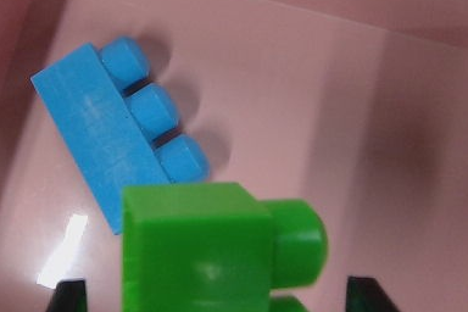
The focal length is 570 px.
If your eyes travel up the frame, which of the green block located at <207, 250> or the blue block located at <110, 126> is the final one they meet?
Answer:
the blue block
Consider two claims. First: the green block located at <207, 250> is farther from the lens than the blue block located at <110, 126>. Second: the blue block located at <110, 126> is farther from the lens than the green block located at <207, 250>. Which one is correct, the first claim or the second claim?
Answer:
the second claim
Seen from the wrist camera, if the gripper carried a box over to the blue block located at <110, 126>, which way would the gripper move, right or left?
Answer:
left
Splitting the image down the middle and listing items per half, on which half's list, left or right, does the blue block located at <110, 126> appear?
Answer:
left
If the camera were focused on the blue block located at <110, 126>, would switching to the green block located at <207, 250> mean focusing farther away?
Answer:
no
